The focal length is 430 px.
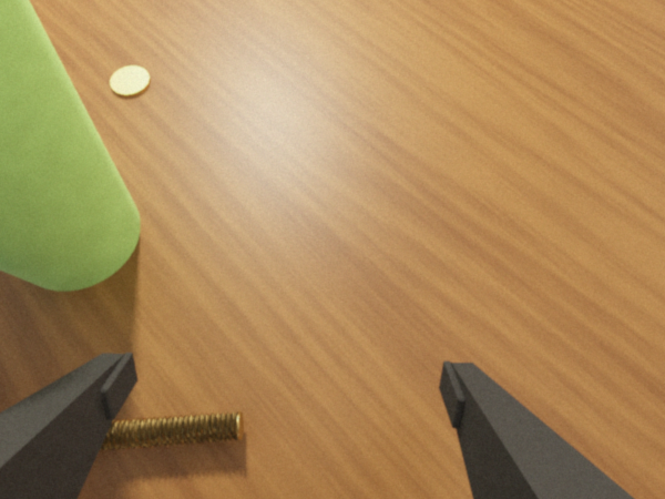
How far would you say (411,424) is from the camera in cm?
15.7

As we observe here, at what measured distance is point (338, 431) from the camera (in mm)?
156

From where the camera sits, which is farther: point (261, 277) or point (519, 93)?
point (519, 93)

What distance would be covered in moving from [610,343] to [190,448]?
0.166 m

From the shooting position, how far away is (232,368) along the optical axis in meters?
0.165

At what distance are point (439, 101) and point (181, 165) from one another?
5.24 inches

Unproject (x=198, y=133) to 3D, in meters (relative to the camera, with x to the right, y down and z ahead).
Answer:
(-0.066, -0.057, 0.214)

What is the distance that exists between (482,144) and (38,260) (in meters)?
0.194

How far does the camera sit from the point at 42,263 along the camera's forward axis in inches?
5.86

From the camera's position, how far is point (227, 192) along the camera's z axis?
200 mm

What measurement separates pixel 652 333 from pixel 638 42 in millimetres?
171

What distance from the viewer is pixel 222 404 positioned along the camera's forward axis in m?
0.159

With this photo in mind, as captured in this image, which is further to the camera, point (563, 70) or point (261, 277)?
point (563, 70)

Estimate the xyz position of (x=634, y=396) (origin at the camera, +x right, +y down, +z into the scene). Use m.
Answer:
(0.114, 0.055, 0.163)

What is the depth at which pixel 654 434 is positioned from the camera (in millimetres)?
158

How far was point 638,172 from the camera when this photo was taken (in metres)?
0.209
